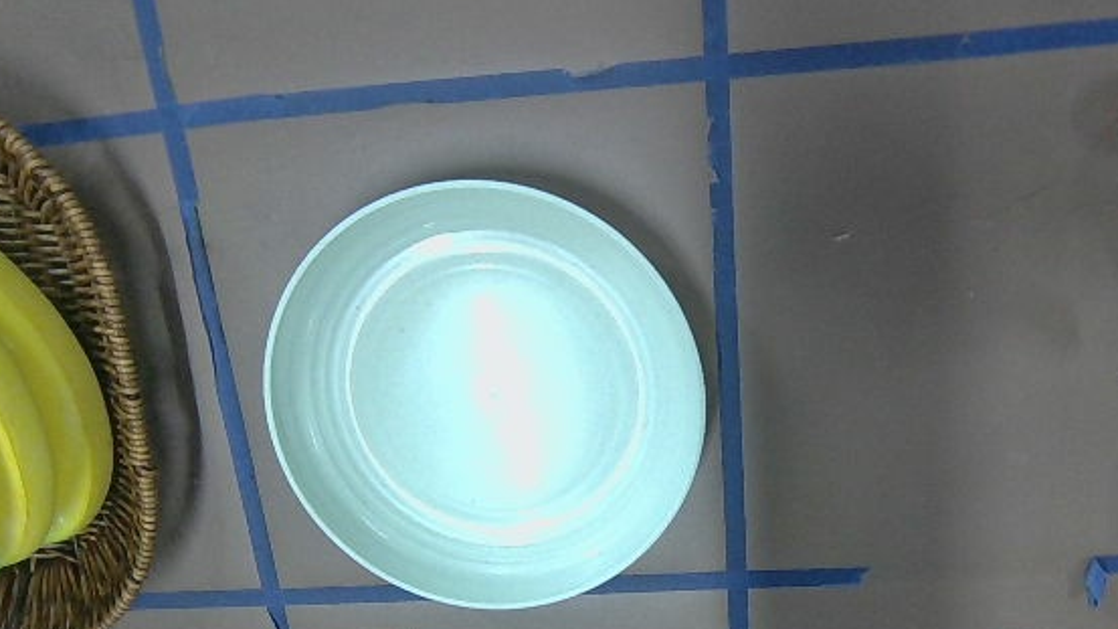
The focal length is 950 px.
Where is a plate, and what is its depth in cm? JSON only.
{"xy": [486, 381], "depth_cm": 43.2}
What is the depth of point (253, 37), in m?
0.40
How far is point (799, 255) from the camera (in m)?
0.41
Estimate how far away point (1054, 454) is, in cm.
43.2
